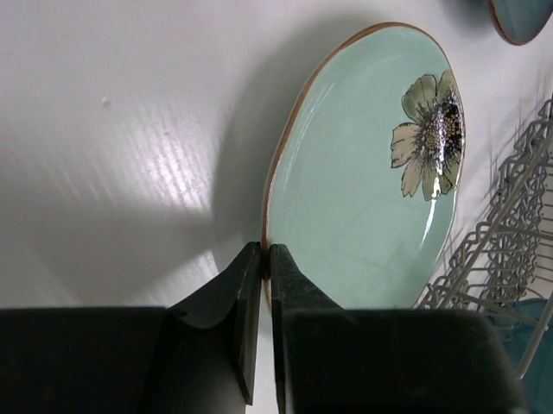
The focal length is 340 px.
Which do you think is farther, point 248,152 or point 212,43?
point 248,152

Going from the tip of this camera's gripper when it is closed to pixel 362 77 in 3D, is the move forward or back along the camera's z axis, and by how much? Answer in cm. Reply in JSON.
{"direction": "forward", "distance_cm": 2.7}

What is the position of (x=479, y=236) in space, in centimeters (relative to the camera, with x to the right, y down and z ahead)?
(22.9, 2.8, 38.1)

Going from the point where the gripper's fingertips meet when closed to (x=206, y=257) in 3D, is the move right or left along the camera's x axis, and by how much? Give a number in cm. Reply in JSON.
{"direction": "left", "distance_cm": 2.6}

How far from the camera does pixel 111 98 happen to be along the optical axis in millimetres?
110

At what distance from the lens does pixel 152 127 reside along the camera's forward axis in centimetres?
12.1

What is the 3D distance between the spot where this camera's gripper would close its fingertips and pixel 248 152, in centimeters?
4.4

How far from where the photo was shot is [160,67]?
0.118 m

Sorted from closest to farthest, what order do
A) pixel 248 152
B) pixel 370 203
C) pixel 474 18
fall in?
1. pixel 248 152
2. pixel 370 203
3. pixel 474 18

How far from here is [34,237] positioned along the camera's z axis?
105 millimetres

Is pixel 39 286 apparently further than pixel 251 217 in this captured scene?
No

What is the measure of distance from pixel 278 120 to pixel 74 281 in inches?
4.18

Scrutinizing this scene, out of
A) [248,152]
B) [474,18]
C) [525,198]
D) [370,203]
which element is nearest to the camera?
[248,152]

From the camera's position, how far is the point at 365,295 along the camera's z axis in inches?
9.37

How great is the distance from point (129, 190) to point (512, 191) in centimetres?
45.4

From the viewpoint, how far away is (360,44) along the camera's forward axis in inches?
6.45

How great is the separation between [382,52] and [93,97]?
14.1 centimetres

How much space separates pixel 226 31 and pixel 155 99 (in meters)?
0.040

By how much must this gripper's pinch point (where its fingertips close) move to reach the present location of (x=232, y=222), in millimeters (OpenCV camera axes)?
(-16, -11, 5)

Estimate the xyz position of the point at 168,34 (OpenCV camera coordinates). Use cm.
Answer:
(-3.9, -6.2, 11.7)

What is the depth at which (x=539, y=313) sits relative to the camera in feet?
1.518

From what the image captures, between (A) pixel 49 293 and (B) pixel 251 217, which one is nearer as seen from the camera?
(A) pixel 49 293

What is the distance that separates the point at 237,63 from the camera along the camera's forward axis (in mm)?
137

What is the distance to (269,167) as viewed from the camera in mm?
161

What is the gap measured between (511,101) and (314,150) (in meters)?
0.311

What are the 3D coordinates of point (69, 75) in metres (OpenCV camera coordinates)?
(-0.064, -0.042, 0.102)

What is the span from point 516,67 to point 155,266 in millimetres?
400
